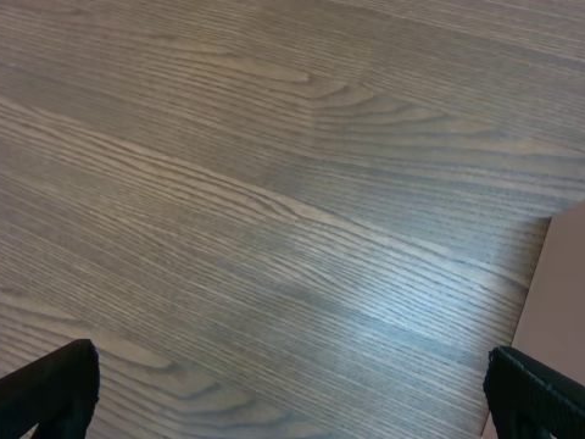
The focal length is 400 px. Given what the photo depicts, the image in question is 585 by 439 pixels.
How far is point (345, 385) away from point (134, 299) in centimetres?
18.6

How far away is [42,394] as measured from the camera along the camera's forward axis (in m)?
0.074

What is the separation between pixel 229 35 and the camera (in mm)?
400

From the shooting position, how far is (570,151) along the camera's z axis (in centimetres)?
33.5

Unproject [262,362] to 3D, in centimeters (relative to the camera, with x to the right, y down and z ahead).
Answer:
(-2.3, 11.3, 31.0)

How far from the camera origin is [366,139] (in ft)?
1.163

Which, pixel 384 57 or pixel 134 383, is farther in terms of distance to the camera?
pixel 384 57

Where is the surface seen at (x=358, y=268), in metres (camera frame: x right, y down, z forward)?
(0.055, 0.040, 0.324)

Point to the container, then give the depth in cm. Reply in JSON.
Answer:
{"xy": [584, 290], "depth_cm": 23.4}

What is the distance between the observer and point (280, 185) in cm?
34.9

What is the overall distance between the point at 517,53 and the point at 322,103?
18.9 cm

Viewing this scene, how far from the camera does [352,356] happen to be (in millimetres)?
306

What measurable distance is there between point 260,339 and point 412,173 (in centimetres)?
18.9

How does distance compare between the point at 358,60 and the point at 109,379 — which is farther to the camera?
the point at 358,60

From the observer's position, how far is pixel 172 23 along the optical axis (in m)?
0.410

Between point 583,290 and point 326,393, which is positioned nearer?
point 583,290

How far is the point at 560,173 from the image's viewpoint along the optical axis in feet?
1.084

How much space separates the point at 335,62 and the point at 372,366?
27.5cm
